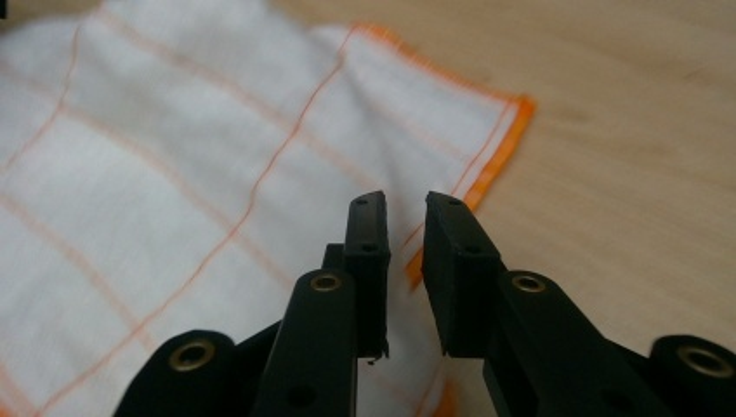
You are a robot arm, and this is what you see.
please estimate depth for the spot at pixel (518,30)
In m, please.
Approximately 0.212 m.
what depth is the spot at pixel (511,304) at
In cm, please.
Approximately 6.5 cm.
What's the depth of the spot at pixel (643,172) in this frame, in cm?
Approximately 16.0 cm.
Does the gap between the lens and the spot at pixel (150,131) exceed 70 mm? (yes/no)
Yes.
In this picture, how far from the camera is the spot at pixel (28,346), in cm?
Approximately 12.4 cm.
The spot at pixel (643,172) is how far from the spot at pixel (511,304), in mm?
Approximately 136 mm.
